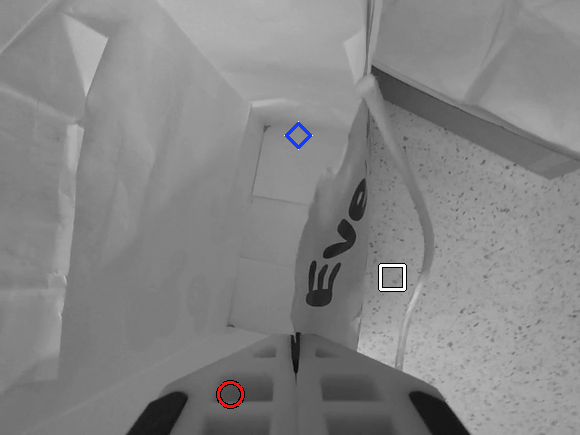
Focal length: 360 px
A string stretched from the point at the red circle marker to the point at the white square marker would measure 27.9 cm.
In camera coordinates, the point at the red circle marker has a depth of 7.1 cm.
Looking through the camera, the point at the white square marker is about 32.9 cm away.
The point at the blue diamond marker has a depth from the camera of 35.7 cm.
